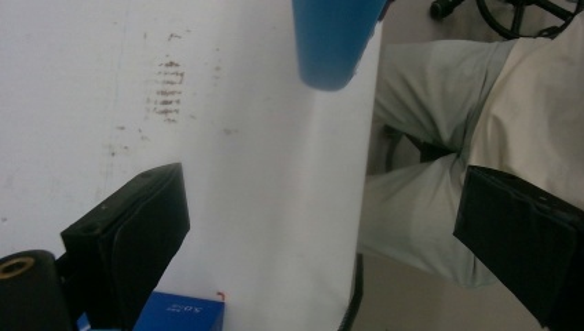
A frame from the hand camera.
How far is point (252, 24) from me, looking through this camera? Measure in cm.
Approximately 35.1cm.

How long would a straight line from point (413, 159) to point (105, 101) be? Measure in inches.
Approximately 33.0in.

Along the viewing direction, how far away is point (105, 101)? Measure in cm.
Approximately 35.0cm.

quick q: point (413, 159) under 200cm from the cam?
Yes.

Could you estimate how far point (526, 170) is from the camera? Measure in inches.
Approximately 14.7in.

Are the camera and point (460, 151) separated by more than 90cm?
No.

